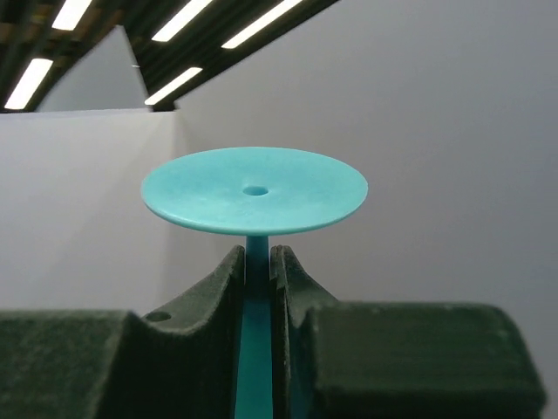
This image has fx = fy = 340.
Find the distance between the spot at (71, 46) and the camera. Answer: 2.482 m
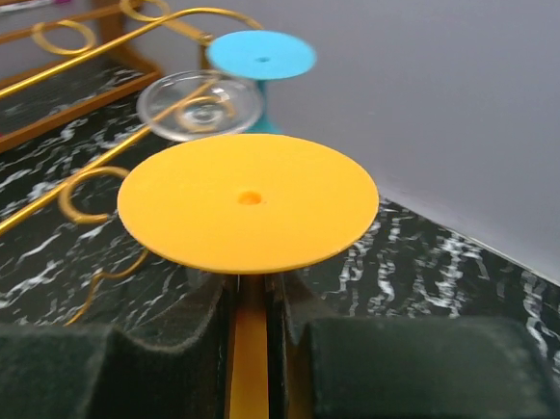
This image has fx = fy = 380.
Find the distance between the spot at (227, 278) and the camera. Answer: 0.111 m
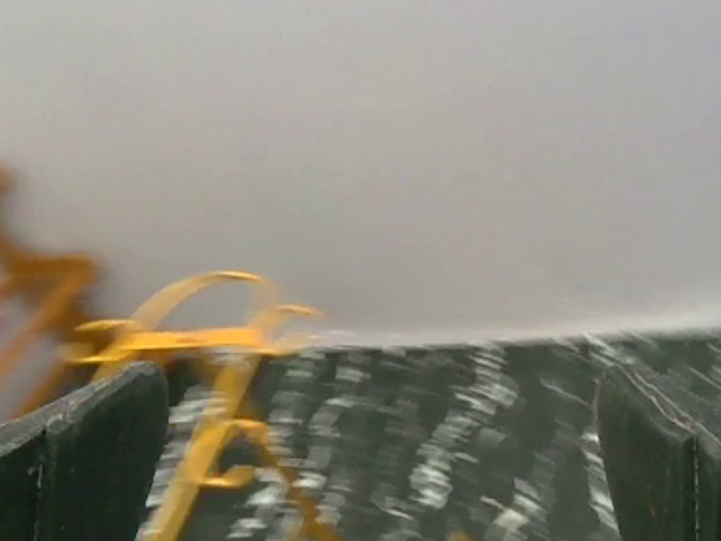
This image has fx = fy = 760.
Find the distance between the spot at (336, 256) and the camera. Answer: 0.823 m
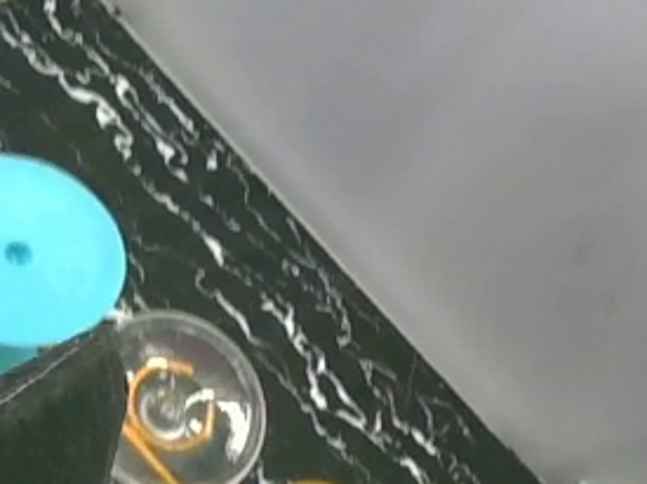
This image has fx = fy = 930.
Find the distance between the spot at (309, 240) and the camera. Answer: 0.920 m
